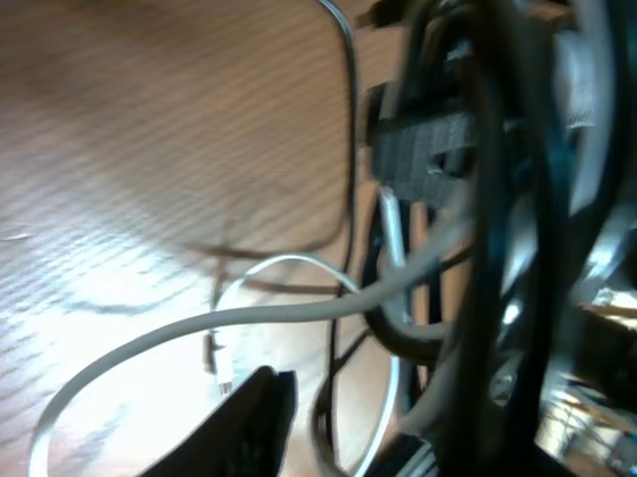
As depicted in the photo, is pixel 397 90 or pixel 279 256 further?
pixel 279 256

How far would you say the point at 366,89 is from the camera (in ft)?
0.752

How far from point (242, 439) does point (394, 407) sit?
0.937 feet

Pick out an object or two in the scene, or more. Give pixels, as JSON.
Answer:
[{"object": "cords", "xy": [491, 199]}]

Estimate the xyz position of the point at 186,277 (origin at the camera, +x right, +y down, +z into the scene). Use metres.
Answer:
(-0.059, 0.018, 0.202)

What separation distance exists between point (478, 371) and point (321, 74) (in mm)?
179

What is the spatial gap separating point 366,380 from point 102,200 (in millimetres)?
206

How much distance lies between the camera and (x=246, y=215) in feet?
0.690

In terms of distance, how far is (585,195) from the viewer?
7.2 cm

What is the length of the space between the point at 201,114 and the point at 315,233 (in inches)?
3.38

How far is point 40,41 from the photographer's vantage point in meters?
0.149

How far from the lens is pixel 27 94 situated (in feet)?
0.497

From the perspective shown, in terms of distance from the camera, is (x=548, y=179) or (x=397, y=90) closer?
(x=548, y=179)

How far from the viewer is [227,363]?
22.8 centimetres

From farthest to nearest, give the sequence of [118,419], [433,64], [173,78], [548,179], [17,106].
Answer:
1. [118,419]
2. [173,78]
3. [17,106]
4. [433,64]
5. [548,179]

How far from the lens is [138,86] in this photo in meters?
0.169

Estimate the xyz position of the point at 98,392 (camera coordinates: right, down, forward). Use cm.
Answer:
(-9.4, 6.6, 19.4)

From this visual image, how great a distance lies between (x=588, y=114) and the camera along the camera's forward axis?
7.1cm
